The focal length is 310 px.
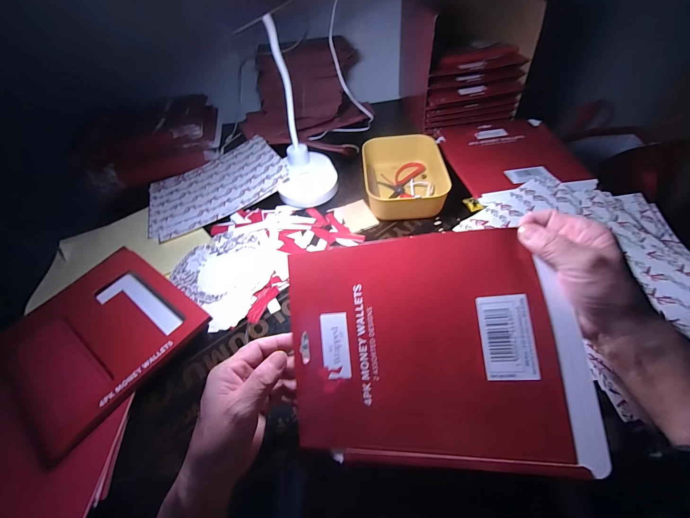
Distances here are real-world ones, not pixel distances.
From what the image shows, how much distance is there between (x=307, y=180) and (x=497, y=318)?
1.455 feet

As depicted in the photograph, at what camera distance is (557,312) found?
26.1 cm

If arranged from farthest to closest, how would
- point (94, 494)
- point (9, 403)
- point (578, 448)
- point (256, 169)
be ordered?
point (256, 169)
point (9, 403)
point (94, 494)
point (578, 448)

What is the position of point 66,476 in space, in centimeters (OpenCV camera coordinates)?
(-27.8, 21.7, 31.2)

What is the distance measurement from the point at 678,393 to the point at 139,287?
600 millimetres

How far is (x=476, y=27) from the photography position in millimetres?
691

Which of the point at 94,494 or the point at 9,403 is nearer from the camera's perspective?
the point at 94,494

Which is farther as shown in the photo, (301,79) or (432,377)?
(301,79)

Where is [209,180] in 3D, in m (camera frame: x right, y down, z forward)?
(-0.285, -0.165, 0.659)

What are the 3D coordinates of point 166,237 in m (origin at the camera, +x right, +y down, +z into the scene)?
(-0.322, -0.039, 0.562)

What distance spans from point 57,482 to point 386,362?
0.347 metres

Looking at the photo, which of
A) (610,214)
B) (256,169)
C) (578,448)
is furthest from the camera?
(256,169)

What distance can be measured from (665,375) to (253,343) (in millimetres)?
339

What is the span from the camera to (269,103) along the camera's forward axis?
741mm

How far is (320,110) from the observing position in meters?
0.729

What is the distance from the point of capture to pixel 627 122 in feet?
3.258

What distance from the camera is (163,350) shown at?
0.381 meters

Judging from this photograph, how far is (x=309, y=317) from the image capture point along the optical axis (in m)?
0.318

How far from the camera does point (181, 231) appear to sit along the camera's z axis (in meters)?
0.572

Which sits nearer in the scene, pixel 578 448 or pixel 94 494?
pixel 578 448

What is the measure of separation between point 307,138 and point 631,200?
24.53 inches

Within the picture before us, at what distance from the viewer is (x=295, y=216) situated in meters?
0.575

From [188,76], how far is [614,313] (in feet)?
3.387
